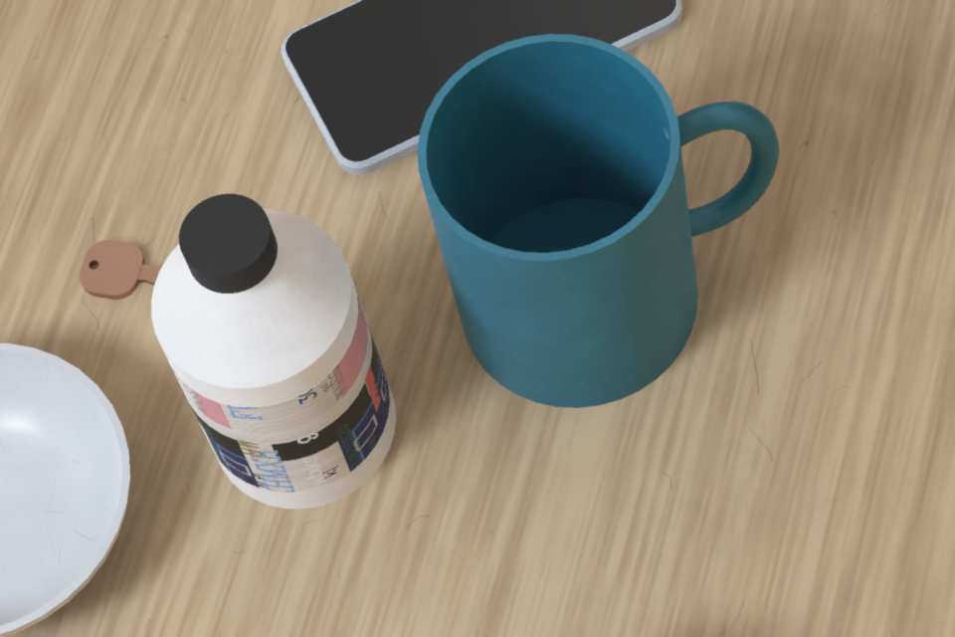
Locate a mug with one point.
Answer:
(566,184)

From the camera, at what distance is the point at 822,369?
1.005m

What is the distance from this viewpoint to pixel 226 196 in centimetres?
90.2

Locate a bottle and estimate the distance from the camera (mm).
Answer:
(274, 352), 913 mm

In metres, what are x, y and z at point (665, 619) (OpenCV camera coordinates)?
(0.065, 0.105, 0.968)

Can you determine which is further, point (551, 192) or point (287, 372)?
point (551, 192)

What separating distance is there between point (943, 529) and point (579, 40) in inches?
8.38

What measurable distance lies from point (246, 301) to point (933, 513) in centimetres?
25.6

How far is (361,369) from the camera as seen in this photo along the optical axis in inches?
37.63

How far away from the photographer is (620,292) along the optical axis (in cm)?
94.2

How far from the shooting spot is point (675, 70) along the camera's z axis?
1.072m

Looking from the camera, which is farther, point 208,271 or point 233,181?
point 233,181

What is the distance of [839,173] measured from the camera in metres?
1.042

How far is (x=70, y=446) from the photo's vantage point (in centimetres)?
102.0

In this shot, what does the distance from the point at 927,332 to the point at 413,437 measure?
0.625 ft

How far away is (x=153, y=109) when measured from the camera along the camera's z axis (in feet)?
3.588

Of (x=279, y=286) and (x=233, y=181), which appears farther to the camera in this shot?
(x=233, y=181)

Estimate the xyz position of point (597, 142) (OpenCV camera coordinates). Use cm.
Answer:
(4.3, -6.4, 100.7)

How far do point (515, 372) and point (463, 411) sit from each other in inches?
1.18
